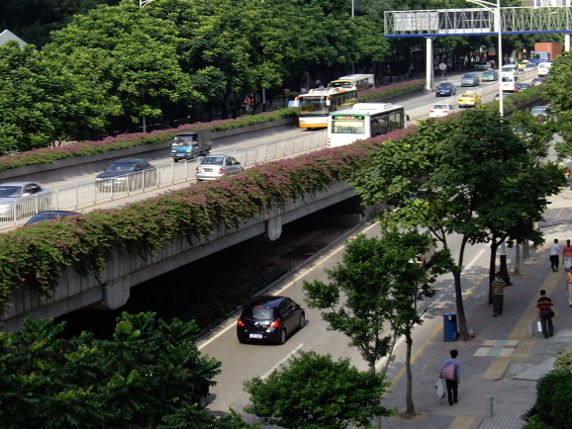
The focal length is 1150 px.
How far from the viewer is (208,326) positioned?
3403cm

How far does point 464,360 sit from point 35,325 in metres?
17.6

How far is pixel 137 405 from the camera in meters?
12.5

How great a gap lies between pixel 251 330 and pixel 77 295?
593cm

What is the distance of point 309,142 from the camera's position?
52307mm

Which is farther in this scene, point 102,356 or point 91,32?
point 91,32

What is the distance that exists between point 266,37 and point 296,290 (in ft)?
128

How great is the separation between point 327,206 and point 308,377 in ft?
88.2

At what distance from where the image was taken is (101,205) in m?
33.0

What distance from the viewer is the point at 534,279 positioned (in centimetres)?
3852

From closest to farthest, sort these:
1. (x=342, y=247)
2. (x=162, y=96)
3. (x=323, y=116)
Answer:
(x=342, y=247), (x=162, y=96), (x=323, y=116)

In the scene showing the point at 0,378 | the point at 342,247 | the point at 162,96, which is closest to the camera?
the point at 0,378

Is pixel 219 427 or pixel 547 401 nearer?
pixel 219 427

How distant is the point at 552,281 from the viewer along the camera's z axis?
124 ft

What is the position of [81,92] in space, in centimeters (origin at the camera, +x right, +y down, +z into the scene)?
(-924, -553, 5162)

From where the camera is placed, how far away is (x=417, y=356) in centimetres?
3041

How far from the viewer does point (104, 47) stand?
60151mm

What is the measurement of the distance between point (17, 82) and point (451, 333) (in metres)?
24.8

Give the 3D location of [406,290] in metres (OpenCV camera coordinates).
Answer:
(2.39, 1.51, 23.04)

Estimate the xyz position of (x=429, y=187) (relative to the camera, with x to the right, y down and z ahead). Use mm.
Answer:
(3874, -740, 31325)

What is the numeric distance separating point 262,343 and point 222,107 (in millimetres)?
46822

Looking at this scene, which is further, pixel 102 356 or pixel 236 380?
pixel 236 380

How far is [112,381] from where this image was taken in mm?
12417
